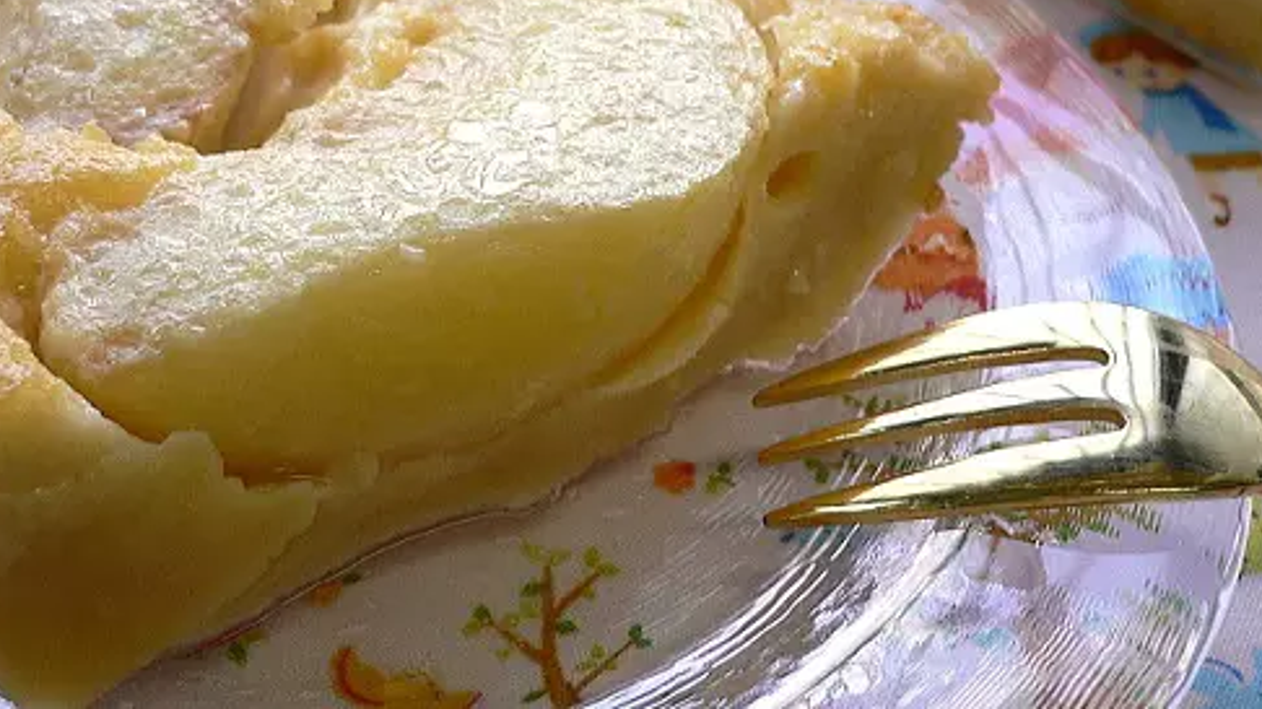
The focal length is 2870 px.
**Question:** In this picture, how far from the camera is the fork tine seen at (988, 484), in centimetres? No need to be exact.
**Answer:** 23 centimetres

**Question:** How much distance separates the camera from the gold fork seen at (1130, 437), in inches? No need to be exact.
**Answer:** 9 inches

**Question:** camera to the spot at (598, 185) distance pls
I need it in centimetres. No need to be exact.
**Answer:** 23 centimetres

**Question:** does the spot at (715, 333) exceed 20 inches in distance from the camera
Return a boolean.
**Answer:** False

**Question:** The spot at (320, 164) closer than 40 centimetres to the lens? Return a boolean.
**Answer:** True

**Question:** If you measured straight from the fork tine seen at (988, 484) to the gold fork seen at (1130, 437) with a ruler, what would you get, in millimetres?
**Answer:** 13 millimetres

